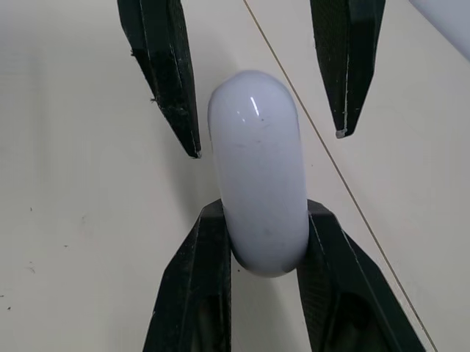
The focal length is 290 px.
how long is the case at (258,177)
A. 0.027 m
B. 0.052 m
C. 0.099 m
B
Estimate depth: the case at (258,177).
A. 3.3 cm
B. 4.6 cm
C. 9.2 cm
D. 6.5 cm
D
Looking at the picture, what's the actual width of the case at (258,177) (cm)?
2.1 cm
